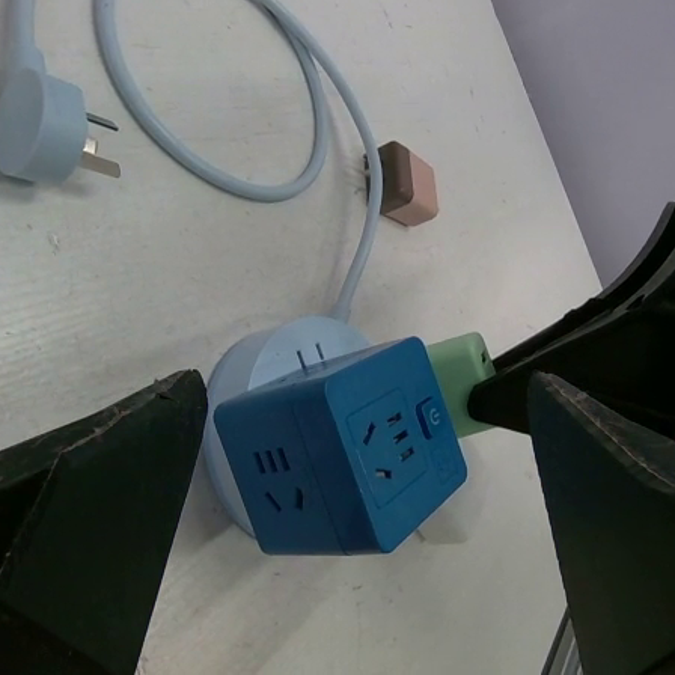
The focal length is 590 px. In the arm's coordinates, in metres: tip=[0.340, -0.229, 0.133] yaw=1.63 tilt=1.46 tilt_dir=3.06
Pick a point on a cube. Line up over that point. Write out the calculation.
Cube: pixel (344, 464)
Spot straight below the gripper: (126, 461)
Offset right in the image ~ 0.027 m
Offset up in the image ~ -0.010 m
Image right, in the arm's axes = (cos(yaw), sin(yaw)) = (cos(1.63), sin(1.63)) = (-0.059, 0.998)
Image up, in the arm's axes = (-sin(yaw), cos(yaw)) = (-0.998, -0.059)
Move = offset right * image right + offset up * image up = 0.027 * (-0.059, 0.998) + (-0.010) * (-0.998, -0.059) = (0.008, 0.028) m
Target = tip + move = (0.340, -0.229) + (0.008, 0.028) = (0.348, -0.201) m
Distance to move = sqrt(0.008**2 + 0.028**2) = 0.029 m
Lined up to begin with (within 0.02 m)? 0.029 >= 0.02, so no
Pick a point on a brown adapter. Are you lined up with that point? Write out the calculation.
Brown adapter: pixel (407, 183)
Spot straight below the gripper: (126, 461)
Offset right in the image ~ 0.122 m
Offset up in the image ~ 0.194 m
Image right, in the arm's axes = (cos(yaw), sin(yaw)) = (cos(1.63), sin(1.63)) = (-0.059, 0.998)
Image up, in the arm's axes = (-sin(yaw), cos(yaw)) = (-0.998, -0.059)
Move = offset right * image right + offset up * image up = 0.122 * (-0.059, 0.998) + 0.194 * (-0.998, -0.059) = (-0.201, 0.110) m
Target = tip + move = (0.340, -0.229) + (-0.201, 0.110) = (0.139, -0.119) m
Distance to move = sqrt((-0.201)**2 + 0.110**2) = 0.229 m
Lined up (within 0.02 m)? 0.229 >= 0.02, so no
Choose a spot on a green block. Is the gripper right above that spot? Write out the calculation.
Green block: pixel (460, 381)
Spot straight below the gripper: (126, 461)
Offset right in the image ~ 0.097 m
Offset up in the image ~ 0.040 m
Image right, in the arm's axes = (cos(yaw), sin(yaw)) = (cos(1.63), sin(1.63)) = (-0.059, 0.998)
Image up, in the arm's axes = (-sin(yaw), cos(yaw)) = (-0.998, -0.059)
Move = offset right * image right + offset up * image up = 0.097 * (-0.059, 0.998) + 0.040 * (-0.998, -0.059) = (-0.046, 0.094) m
Target = tip + move = (0.340, -0.229) + (-0.046, 0.094) = (0.294, -0.135) m
Distance to move = sqrt((-0.046)**2 + 0.094**2) = 0.105 m
Lined up (within 0.02 m)? 0.105 >= 0.02, so no
